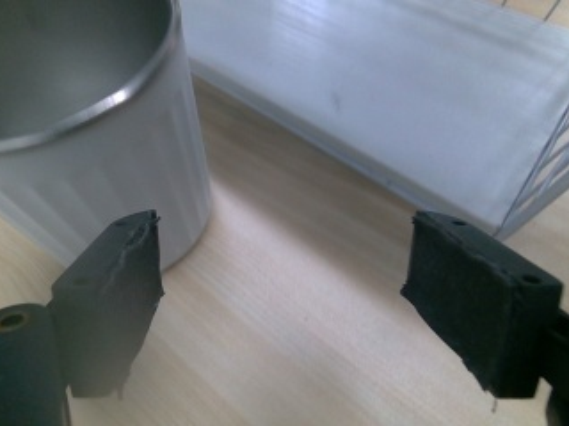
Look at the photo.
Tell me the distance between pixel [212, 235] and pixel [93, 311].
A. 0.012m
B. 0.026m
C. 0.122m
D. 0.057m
C.

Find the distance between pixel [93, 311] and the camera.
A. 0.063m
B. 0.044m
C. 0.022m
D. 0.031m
A.

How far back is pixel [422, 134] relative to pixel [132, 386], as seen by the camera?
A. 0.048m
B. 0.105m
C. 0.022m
A.

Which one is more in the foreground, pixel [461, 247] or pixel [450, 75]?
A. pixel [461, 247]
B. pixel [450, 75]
A.

